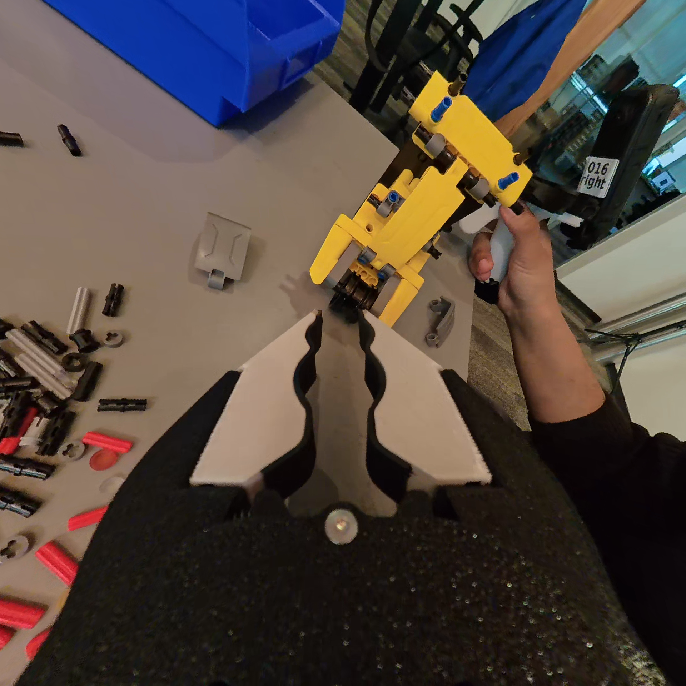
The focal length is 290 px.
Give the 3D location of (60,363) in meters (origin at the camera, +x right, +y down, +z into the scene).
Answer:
(-0.114, 0.008, 0.116)

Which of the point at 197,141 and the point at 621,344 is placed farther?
the point at 621,344

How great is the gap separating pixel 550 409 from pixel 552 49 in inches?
66.37

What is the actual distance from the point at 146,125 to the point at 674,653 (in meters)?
0.493

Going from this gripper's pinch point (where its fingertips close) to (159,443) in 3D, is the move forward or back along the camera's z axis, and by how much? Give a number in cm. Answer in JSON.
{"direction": "back", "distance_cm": 8.2}

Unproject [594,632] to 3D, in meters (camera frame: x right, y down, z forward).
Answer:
(0.037, 0.043, 0.043)

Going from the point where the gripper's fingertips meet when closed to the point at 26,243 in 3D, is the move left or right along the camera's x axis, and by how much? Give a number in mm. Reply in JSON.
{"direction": "left", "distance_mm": 142}

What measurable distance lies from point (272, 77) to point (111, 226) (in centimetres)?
16.3

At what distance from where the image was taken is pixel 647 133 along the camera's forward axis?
0.233 metres

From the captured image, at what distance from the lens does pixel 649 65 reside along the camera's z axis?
13.954 ft

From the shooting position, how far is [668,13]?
396.2cm

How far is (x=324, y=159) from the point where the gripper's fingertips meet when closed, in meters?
0.203

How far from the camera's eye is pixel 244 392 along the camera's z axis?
3.39 inches

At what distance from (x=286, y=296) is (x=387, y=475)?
0.463 feet

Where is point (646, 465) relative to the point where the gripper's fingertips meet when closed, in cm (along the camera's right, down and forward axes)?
(29.4, 13.3, 12.6)

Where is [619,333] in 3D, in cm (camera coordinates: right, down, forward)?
(230.6, -8.2, 240.1)

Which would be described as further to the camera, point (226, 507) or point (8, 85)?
point (8, 85)

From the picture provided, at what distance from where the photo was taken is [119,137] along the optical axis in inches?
6.88

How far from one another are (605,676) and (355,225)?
0.618 feet

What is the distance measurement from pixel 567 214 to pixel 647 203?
6956 millimetres

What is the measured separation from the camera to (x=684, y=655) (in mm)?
189

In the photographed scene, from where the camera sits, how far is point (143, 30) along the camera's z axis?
18.0 centimetres

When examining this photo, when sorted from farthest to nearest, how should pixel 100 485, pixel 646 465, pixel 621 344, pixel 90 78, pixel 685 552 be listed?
pixel 621 344, pixel 646 465, pixel 685 552, pixel 90 78, pixel 100 485

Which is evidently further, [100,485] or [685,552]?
[685,552]

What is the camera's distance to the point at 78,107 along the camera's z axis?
0.169m

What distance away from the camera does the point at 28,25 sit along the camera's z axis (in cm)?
17.4

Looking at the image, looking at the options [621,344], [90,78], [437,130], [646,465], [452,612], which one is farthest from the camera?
[621,344]
